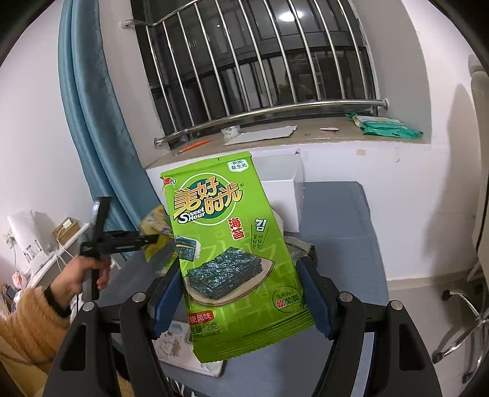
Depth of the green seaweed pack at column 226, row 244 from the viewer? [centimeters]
Roughly 11.1 cm from the viewpoint.

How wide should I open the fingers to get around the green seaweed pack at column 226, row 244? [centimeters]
About 6.4 cm, judging by the image.

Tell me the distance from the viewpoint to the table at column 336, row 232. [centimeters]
I'd say 33.9 cm.

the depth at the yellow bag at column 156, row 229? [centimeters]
Depth: 37.0 cm.

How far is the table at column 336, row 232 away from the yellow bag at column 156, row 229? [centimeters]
approx 37.1 cm

